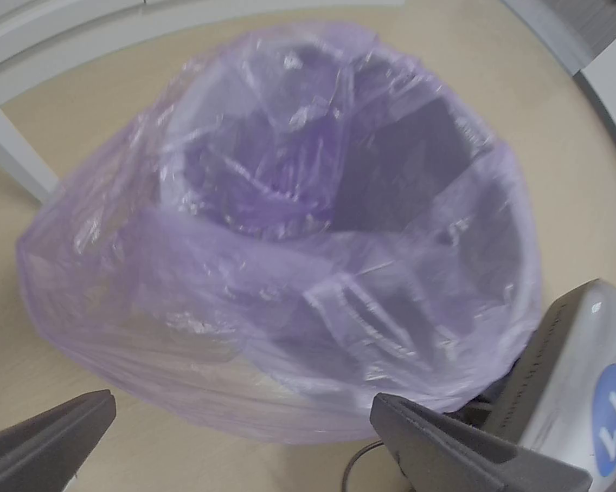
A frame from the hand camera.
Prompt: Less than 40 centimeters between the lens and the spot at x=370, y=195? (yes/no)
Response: yes

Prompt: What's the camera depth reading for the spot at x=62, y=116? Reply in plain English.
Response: The spot at x=62, y=116 appears at a camera distance of 32.3 centimeters.

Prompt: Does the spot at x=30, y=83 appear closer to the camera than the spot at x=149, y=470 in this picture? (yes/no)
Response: no

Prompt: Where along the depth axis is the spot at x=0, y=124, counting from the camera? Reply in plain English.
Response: From where the picture was taken, the spot at x=0, y=124 is about 12.5 centimeters away.

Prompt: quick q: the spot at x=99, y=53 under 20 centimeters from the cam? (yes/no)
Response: no

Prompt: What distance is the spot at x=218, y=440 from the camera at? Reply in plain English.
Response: Along the camera's viewing axis, the spot at x=218, y=440 is 26.7 centimeters out.

